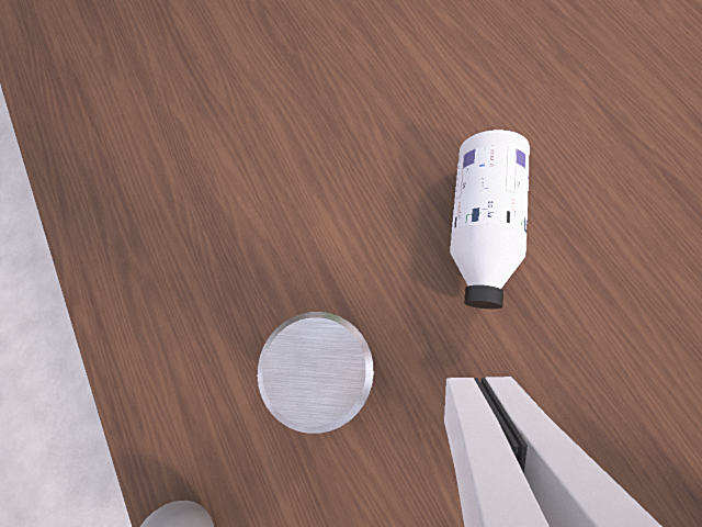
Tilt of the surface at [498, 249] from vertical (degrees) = 59
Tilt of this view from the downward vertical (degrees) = 17
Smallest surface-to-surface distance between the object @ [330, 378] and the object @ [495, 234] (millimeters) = 89
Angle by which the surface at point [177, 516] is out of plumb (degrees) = 27
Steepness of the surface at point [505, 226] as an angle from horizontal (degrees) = 9
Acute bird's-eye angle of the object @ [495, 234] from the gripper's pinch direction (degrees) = 80
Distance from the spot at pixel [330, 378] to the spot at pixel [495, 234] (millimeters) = 172
